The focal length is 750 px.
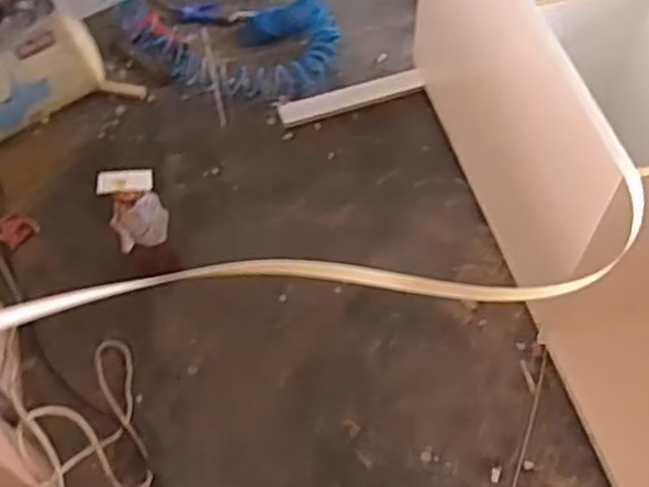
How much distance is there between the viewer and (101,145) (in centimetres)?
190.1

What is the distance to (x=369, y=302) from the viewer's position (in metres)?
1.621

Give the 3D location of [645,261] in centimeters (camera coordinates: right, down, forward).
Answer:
(58.0, 3.4, 136.4)

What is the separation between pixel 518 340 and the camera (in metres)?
1.546

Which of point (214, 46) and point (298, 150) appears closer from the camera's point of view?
point (298, 150)

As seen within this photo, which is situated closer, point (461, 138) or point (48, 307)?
point (48, 307)

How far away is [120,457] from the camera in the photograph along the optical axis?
1.457 metres

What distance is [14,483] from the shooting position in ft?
3.641

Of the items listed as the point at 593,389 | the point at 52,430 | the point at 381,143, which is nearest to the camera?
the point at 52,430

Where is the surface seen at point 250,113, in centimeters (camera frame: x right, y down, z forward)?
(-18.7, -32.7, 193.8)

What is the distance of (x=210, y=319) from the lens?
5.376ft

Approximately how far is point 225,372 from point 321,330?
8.81 inches

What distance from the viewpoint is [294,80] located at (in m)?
1.956

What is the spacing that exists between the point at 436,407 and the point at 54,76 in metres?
1.183

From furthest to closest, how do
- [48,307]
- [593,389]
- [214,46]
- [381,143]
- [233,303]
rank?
[214,46] → [381,143] → [233,303] → [593,389] → [48,307]

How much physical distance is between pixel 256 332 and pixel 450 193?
559 mm

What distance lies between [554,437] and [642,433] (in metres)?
0.162

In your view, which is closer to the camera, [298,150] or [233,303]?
[233,303]

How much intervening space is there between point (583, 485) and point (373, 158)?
0.873m

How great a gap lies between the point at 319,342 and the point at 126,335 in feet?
1.352

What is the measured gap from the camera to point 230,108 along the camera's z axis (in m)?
1.949

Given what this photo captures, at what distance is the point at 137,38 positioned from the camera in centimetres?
194.8

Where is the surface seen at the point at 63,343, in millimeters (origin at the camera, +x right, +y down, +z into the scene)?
(-547, 211, 1560)
